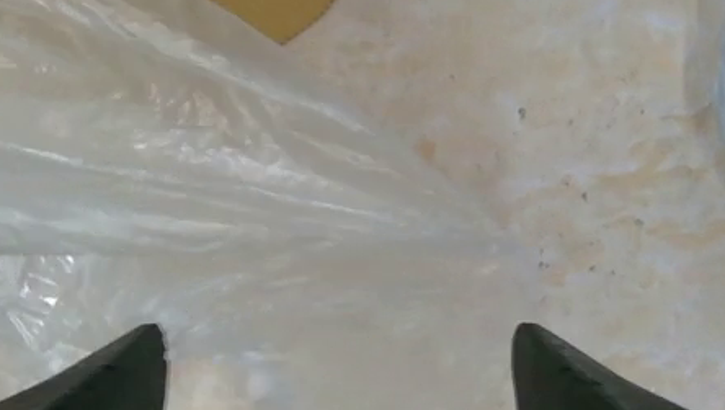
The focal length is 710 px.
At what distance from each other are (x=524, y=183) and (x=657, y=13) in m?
0.11

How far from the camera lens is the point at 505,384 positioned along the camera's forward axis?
1.166ft

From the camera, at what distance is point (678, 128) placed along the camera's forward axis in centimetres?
36.2

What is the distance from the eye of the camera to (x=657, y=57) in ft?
1.22

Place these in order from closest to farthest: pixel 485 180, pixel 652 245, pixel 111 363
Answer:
1. pixel 111 363
2. pixel 652 245
3. pixel 485 180

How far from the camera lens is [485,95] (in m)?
0.39

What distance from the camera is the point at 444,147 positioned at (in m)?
0.39

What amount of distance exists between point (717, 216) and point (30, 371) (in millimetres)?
403

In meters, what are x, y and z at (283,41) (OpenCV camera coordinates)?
(-0.048, -0.098, 0.429)

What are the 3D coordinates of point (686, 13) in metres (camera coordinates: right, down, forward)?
(0.169, -0.100, 0.374)

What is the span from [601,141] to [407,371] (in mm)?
158

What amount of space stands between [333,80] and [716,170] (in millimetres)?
212

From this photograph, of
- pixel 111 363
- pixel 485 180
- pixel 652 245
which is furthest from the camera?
pixel 485 180

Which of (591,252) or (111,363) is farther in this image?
(591,252)

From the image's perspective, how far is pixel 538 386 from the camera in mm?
129

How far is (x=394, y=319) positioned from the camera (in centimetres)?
37.4

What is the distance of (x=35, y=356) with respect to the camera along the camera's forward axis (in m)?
0.43

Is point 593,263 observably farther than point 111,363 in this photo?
Yes

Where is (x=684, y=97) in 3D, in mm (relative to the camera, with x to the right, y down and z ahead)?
(165, -55, 364)

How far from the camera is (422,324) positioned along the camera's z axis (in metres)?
0.37

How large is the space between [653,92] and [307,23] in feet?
0.65

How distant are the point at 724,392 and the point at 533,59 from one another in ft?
0.64
